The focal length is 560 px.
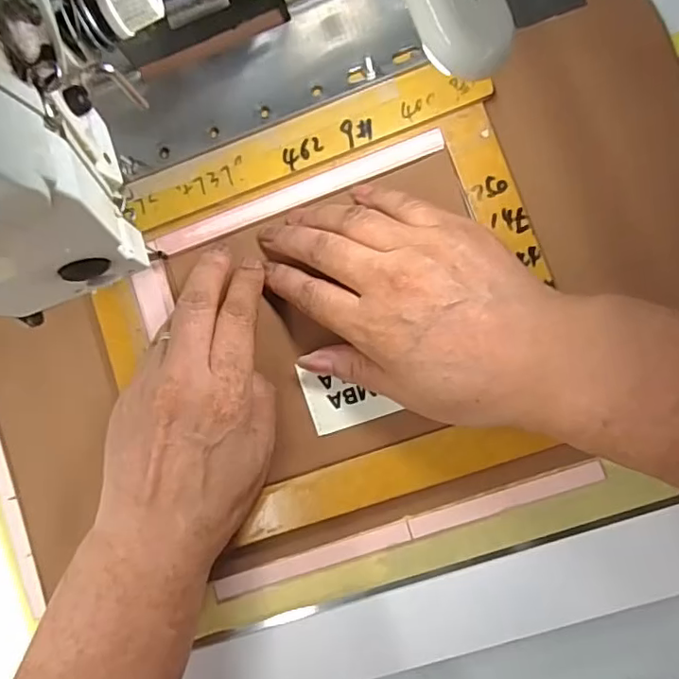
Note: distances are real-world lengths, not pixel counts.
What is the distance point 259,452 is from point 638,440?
0.168 metres

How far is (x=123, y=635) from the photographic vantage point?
0.754 ft

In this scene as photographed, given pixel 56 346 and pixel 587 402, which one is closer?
pixel 587 402

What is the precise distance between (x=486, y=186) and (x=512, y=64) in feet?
0.219

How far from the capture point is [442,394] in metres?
0.246

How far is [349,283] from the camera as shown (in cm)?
26.3

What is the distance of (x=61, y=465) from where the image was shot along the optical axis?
31.3cm

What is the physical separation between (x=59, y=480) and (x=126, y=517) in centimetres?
8.8

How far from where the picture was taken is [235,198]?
0.305 metres

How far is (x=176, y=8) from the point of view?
0.288m

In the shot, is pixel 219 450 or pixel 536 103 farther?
pixel 536 103

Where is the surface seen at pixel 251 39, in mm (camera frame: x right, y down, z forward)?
(-48, -165, 305)

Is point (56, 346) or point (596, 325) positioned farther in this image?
point (56, 346)

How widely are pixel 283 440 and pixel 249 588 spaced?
3.24 inches

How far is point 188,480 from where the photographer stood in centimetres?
25.2

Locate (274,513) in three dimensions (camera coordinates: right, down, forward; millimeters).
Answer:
(-34, 91, 293)

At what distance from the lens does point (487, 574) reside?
28.4 cm

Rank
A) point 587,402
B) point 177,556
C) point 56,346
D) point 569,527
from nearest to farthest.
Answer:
1. point 587,402
2. point 177,556
3. point 569,527
4. point 56,346

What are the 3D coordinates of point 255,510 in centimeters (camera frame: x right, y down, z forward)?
(-4.4, 9.0, 29.2)

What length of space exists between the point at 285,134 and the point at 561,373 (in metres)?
0.188

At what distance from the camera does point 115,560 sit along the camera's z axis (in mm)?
243

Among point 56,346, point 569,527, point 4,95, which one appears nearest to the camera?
point 4,95

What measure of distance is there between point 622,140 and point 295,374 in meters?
0.209
